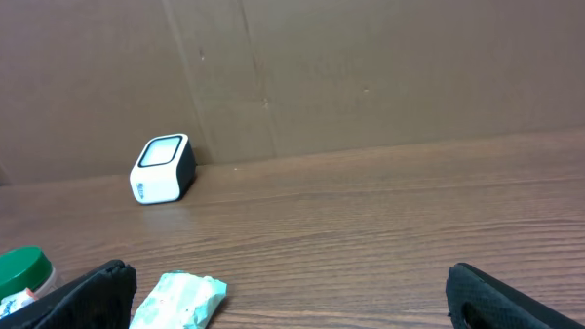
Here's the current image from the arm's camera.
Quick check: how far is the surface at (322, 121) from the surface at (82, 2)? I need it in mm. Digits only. 512
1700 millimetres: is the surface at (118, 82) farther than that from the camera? no
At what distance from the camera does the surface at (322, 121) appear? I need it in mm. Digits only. 618
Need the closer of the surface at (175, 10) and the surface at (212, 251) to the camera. surface at (212, 251)
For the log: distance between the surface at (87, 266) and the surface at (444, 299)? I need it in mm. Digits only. 453
